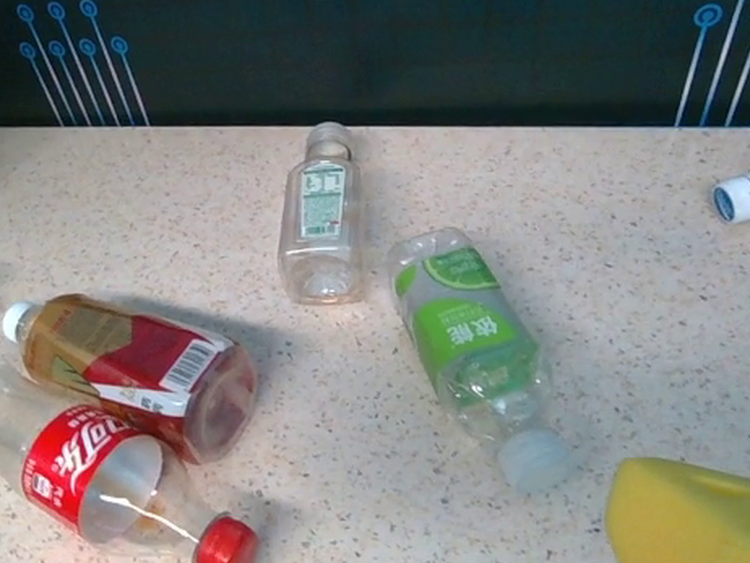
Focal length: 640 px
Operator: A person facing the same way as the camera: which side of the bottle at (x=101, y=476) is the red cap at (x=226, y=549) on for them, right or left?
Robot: Right.
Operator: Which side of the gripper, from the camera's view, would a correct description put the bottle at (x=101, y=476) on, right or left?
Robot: Left.
